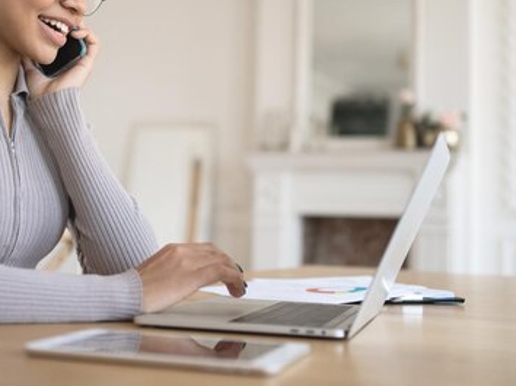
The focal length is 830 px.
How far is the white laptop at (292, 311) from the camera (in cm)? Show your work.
Edge pixels: (141, 325), (447, 144)
Actual span ≈ 37.6 cm
Apparent span = √((447 − 141)² + (325 − 144)²) = 356 px
Distance from the camera = focal length × actual span / apparent span = 830 × 37.6 / 356 = 87.7 cm
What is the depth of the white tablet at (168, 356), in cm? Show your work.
Edge pixels: (35, 340), (297, 361)
Actual span ≈ 21.3 cm
Apparent span = √((297 − 35)² + (361 − 340)²) = 263 px
Distance from the camera = focal length × actual span / apparent span = 830 × 21.3 / 263 = 67.2 cm
